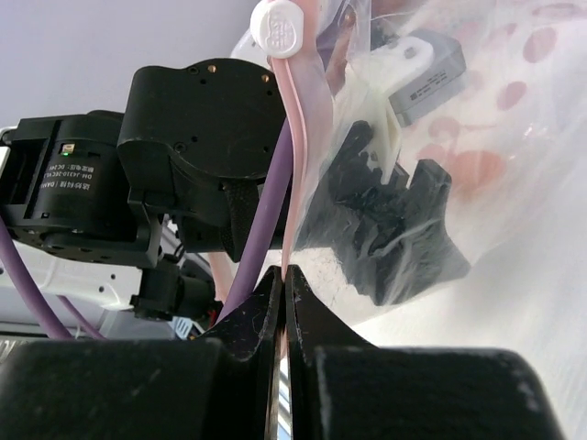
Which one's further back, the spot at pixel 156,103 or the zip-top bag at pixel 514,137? the zip-top bag at pixel 514,137
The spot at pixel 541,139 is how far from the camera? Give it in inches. 14.0 in
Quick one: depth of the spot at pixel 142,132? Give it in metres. 0.137 m
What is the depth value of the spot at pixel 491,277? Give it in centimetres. 33.7 cm
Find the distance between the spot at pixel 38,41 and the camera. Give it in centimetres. 57.8 cm
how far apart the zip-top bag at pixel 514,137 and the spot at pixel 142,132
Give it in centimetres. 37.3 cm
